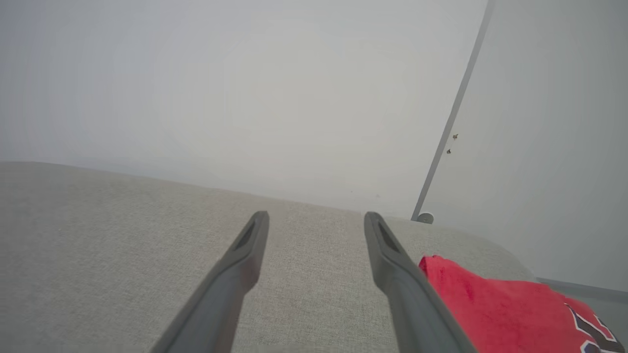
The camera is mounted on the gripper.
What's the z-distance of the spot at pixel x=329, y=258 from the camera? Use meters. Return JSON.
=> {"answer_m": 0.311}
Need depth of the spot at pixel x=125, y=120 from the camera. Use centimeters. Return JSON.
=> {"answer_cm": 58.9}
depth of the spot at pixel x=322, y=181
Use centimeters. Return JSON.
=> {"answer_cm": 60.3}
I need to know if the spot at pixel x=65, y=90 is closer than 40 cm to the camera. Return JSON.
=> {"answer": false}
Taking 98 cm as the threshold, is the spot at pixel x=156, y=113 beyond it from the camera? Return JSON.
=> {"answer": false}
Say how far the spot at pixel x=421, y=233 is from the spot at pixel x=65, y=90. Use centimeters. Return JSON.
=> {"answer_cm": 87.0}
